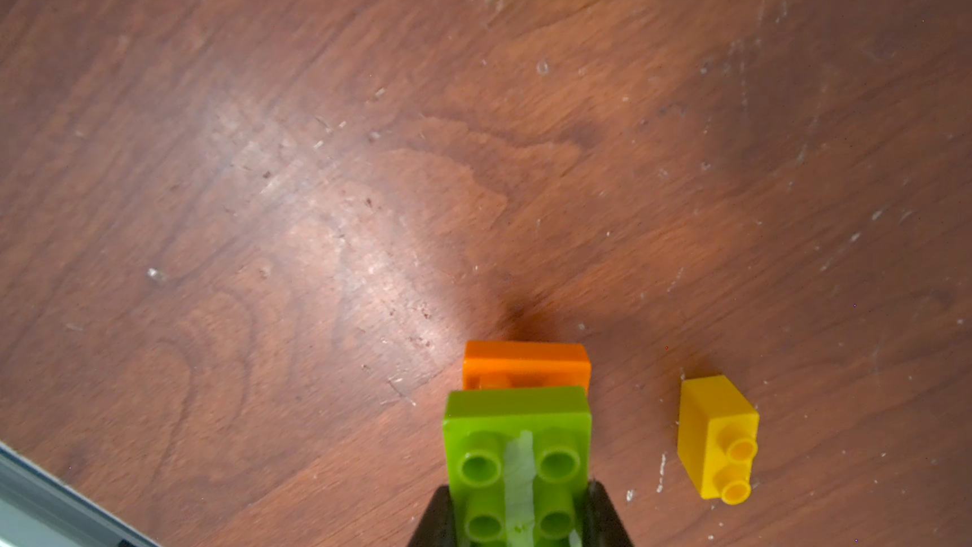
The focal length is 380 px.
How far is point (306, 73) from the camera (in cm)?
9.3
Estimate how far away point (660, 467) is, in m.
0.147
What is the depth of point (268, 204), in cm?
10.3
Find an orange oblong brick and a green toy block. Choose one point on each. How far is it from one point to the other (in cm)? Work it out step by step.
Orange oblong brick: at (498, 363), depth ~ 9.8 cm
Green toy block: at (517, 433), depth ~ 8.1 cm
Difference across the image ~ 1.2 cm
Depth difference = 9.8 - 8.1 = 1.7 cm
Straight-line distance = sqrt(difference across the image**2 + depth difference**2) = sqrt(1.2**2 + 1.7**2) = 2.1 cm
